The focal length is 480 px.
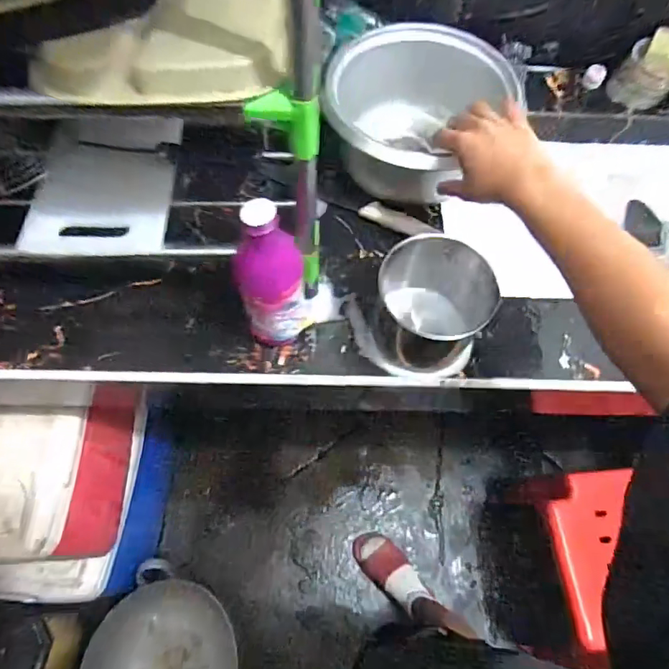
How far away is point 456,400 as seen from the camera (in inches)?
57.35

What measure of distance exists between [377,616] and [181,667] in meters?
0.494

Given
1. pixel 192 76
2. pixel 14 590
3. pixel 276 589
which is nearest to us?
pixel 192 76

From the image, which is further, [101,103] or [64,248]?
[64,248]

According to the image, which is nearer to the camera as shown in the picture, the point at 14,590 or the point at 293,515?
the point at 14,590

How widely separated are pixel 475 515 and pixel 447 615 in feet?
1.090

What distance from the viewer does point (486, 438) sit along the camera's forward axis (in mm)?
1447

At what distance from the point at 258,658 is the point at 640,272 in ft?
4.301

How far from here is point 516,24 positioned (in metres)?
0.725

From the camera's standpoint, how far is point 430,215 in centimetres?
66.6

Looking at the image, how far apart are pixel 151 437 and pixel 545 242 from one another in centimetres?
119.5

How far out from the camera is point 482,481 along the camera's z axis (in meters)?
1.413

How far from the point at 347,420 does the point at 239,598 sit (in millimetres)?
565

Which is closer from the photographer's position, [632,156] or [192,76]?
[192,76]

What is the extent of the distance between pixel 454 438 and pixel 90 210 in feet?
3.915

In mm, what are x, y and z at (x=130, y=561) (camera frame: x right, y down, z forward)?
(-533, 592, 1247)

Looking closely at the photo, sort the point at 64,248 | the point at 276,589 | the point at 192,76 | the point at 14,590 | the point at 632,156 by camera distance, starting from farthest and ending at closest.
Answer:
the point at 276,589
the point at 14,590
the point at 632,156
the point at 64,248
the point at 192,76

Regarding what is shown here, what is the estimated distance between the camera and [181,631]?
1.184 metres

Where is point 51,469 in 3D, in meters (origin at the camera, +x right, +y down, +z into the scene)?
(-0.451, 0.214, 0.761)

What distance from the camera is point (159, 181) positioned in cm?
55.4

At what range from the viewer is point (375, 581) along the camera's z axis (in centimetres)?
127.4

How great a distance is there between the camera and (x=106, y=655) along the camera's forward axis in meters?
1.094

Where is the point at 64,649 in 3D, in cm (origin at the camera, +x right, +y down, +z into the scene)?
(-60.3, 70.4, 107.0)
